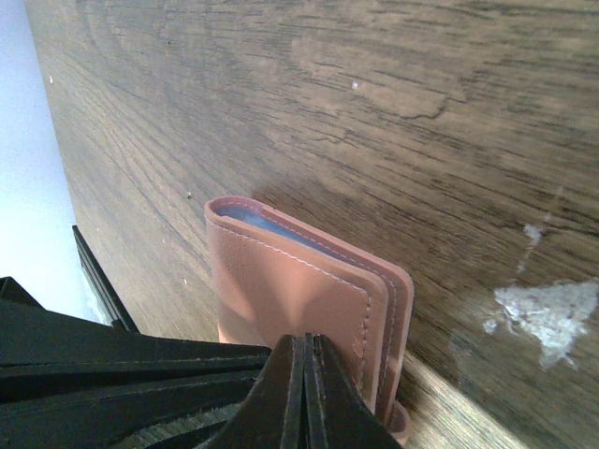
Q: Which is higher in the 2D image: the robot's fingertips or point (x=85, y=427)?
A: the robot's fingertips
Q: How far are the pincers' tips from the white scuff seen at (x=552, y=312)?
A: 2.2 in
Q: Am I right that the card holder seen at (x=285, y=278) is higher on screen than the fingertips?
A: yes
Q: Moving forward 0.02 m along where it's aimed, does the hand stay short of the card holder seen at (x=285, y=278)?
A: no
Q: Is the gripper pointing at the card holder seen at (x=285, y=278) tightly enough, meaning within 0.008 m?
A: no
